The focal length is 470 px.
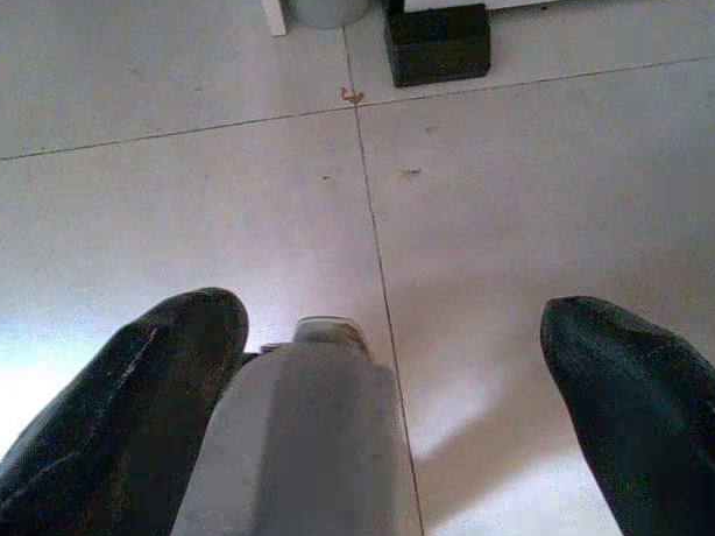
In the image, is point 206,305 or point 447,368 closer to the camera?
point 206,305

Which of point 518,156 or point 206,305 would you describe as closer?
point 206,305

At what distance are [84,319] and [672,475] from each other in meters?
0.56

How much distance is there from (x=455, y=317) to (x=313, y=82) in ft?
1.04

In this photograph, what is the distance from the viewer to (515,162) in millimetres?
537

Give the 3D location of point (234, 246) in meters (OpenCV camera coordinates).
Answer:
(-0.135, -0.023, 0.512)

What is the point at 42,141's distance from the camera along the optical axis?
52.6cm

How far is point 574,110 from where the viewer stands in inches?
21.63

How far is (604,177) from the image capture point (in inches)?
21.15

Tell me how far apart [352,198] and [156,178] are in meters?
0.22

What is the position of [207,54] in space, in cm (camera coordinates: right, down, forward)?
(-17.6, -25.1, 54.4)

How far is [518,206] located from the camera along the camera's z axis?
52.9 centimetres

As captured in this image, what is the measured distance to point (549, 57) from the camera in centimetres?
55.7

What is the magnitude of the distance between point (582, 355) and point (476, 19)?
551mm

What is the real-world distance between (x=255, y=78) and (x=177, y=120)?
0.336ft

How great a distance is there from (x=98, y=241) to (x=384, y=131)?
345 mm

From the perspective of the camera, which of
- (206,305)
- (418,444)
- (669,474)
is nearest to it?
(669,474)

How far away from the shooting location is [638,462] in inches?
2.74

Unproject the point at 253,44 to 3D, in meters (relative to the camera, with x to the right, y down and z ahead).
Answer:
(-0.124, -0.264, 0.548)

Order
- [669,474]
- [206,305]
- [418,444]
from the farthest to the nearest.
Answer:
[418,444] → [206,305] → [669,474]

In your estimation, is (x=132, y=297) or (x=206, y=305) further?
(x=132, y=297)

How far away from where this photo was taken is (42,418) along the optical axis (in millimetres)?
61

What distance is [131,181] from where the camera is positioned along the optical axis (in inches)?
20.50
